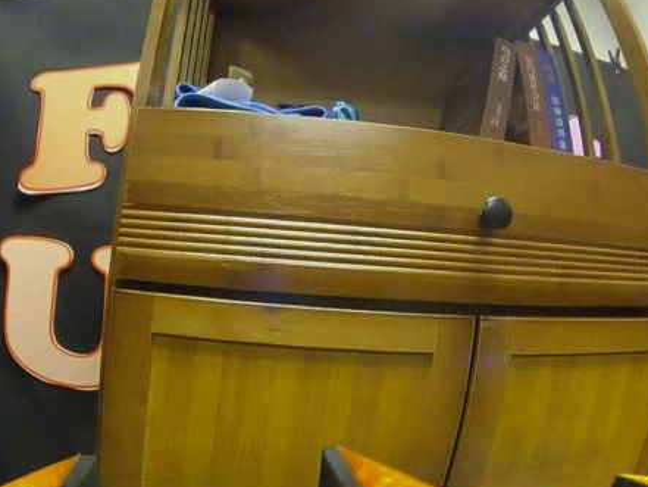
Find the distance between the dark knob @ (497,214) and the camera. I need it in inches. 13.2 inches.
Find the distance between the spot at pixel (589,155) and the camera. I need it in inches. 22.7 inches.
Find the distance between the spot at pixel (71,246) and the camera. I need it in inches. 31.1 inches.
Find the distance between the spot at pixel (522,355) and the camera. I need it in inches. 13.5 inches.
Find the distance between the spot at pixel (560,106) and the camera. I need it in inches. 24.5 inches.
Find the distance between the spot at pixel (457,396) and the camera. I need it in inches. 13.2 inches.
